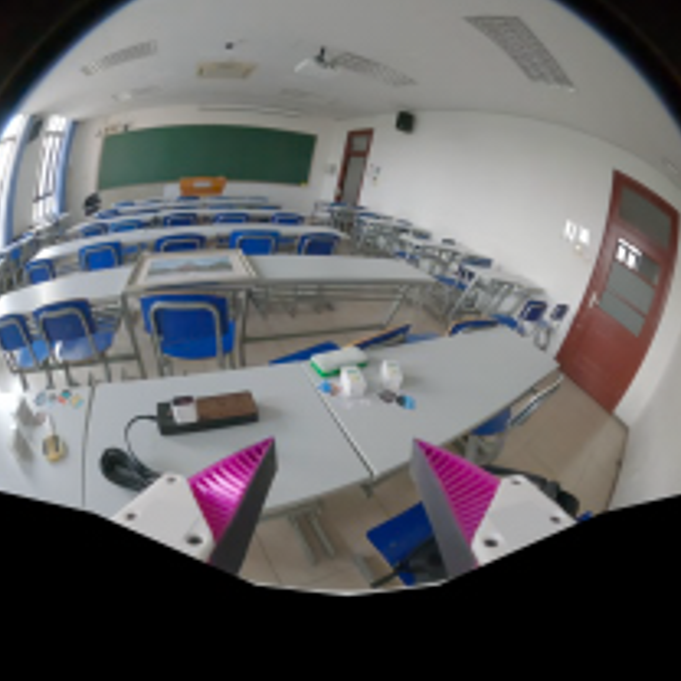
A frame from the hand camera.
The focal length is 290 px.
Say the depth of the adjoining desk @ (473, 381). Answer in a sentence. The estimated depth of the adjoining desk @ (473, 381) from the camera is 2.9 feet.
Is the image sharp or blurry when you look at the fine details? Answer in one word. Blurry
What's the depth of pixel (283, 558) in this frame? Tell me briefly. The distance between the lens and pixel (283, 558) is 3.0 feet.
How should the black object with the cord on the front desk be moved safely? Lift its body, don't pull the cord
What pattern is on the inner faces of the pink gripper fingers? Parallel ridges or stripes
